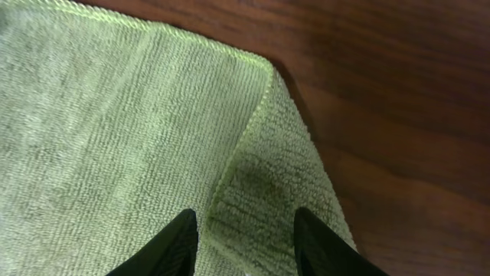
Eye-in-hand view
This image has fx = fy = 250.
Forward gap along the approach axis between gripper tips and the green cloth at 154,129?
Around 3.5 cm

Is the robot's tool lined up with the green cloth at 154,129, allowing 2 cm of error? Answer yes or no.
No

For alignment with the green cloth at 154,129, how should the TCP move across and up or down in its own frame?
4.1 cm left, then 2.6 cm up

